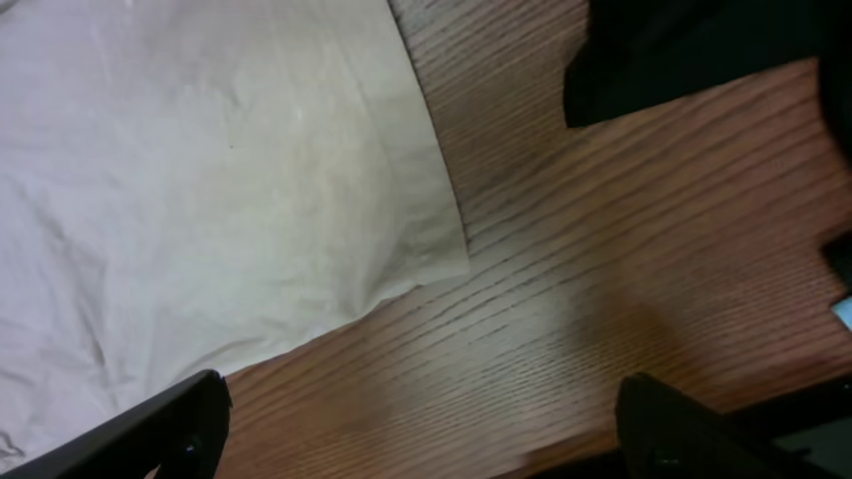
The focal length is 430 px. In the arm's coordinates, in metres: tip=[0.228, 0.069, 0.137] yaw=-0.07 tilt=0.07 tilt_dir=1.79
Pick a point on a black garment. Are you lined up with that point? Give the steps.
Black garment: at (670, 47)
Where the gripper would land: (429, 206)
Gap right in the image ≈ 0.103 m
Gap up in the image ≈ 0.079 m
Image right, in the arm's axes = (cos(yaw), sin(yaw)) = (cos(-0.07), sin(-0.07)) = (0.998, -0.070)
Image up, in the arm's axes = (-sin(yaw), cos(yaw)) = (0.070, 0.998)
Move = gap right × image right + gap up × image up = 0.103 × (0.998, -0.070) + 0.079 × (0.070, 0.998) = (0.108, 0.072) m
Target = tip + move = (0.228, 0.069) + (0.108, 0.072) = (0.336, 0.141) m
Distance to move = √(0.108² + 0.072²) = 0.130 m
Lined up (within 0.02 m)? 0.130 ≥ 0.02, so no
